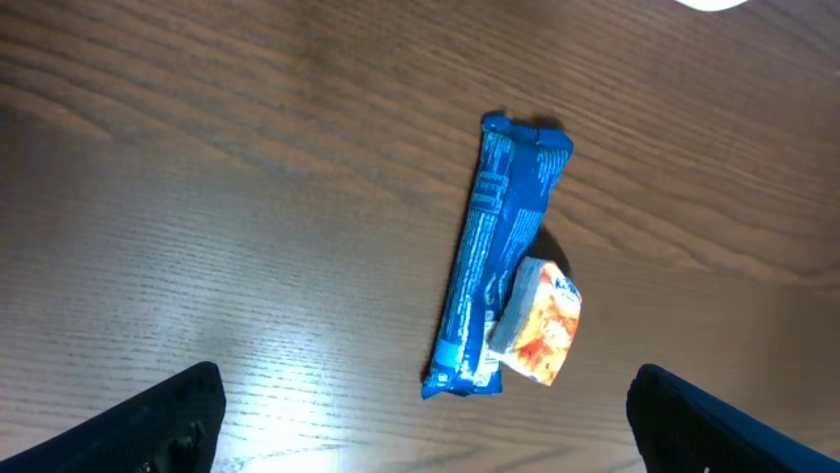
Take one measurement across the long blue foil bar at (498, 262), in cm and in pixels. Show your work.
True size ≈ 18.7 cm
Edges: (468, 395), (529, 126)
Size in pixels = √((529 − 468)² + (395 − 126)²) = 276 px
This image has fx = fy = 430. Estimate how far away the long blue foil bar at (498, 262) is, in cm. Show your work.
Depth = focal length × true size / size in pixels = 430 × 18.7 / 276 = 29.1 cm
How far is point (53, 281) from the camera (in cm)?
23.6
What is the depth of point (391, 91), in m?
0.26
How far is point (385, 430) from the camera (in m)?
0.32
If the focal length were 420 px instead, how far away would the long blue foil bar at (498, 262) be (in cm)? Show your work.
Depth = focal length × true size / size in pixels = 420 × 18.7 / 276 = 28.5 cm
